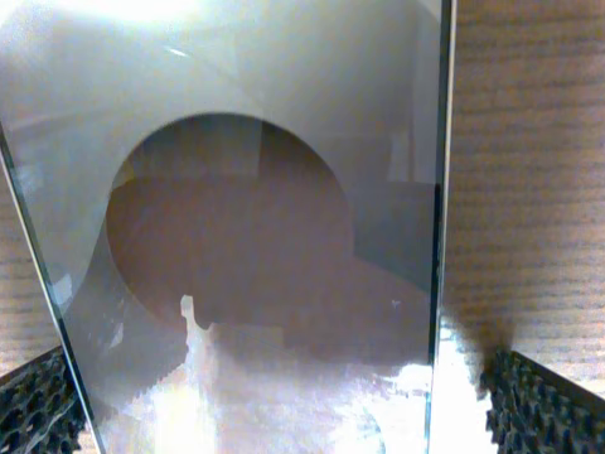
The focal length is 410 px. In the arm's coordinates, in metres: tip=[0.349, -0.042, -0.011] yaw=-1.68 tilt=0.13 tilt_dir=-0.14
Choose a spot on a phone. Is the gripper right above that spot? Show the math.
Phone: pixel (245, 227)
Where the gripper would land: (294, 372)
Offset right in the picture ≈ -0.009 m
Offset up in the picture ≈ 0.036 m
Picture right, in the arm's axes = (cos(yaw), sin(yaw)) = (cos(-1.68), sin(-1.68)) = (-0.109, -0.994)
Picture up, in the arm's axes = (-sin(yaw), cos(yaw)) = (0.994, -0.109)
Move = offset right × picture right + offset up × picture up = -0.009 × (-0.109, -0.994) + 0.036 × (0.994, -0.109) = (0.037, 0.005) m
Target = tip + move = (0.349, -0.042) + (0.037, 0.005) = (0.386, -0.037) m
Distance to move = √(0.037² + 0.005²) = 0.037 m
Lined up (within 0.02 m)? 0.037 ≥ 0.02, so no
